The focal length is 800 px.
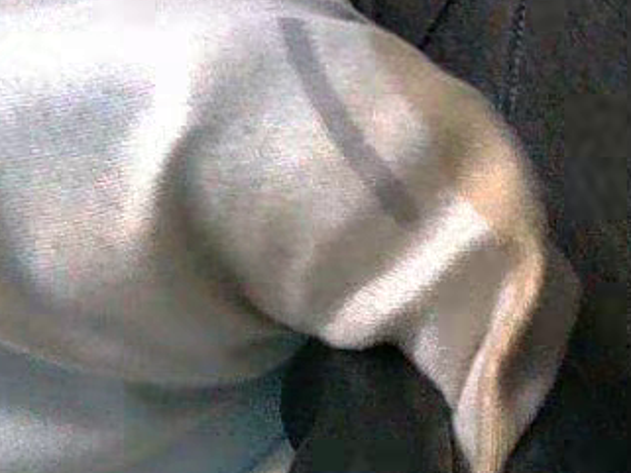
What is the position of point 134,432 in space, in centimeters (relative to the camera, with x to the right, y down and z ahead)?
(-2.1, 2.3, 9.3)

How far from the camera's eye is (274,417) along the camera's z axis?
96mm

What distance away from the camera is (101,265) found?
76 mm

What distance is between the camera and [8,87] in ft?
0.248

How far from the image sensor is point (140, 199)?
7.3cm

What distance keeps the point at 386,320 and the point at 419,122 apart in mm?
18

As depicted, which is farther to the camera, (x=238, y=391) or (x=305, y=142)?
(x=238, y=391)

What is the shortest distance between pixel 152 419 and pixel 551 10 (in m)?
0.169

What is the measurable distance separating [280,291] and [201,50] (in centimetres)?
2.3

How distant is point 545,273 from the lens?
0.226 ft

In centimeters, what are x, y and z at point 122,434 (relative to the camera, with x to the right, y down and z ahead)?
(-2.2, 2.3, 9.3)

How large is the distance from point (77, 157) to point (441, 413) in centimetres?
4.0

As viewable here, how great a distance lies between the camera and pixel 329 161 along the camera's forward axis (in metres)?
0.072

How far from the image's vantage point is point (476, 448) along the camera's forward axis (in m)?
0.066

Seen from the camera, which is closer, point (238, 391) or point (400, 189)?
point (400, 189)

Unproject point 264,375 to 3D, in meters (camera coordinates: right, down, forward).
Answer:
(-0.006, 0.016, 0.091)

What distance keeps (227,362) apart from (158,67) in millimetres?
32

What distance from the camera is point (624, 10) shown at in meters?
0.177

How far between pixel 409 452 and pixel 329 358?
1.3 cm

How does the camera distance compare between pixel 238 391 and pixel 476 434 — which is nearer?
pixel 476 434

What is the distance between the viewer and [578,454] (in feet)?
0.203
